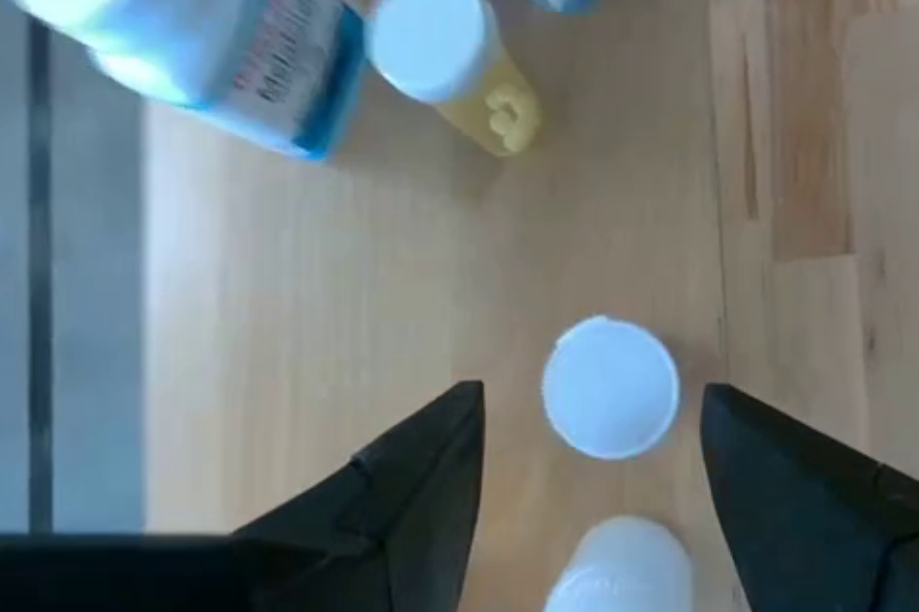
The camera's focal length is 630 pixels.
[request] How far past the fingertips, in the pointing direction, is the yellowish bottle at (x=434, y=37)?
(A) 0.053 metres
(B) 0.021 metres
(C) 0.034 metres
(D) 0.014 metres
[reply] A
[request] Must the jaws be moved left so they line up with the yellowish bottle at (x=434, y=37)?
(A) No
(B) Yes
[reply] B
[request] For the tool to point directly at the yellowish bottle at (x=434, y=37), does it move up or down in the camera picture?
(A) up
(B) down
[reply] A
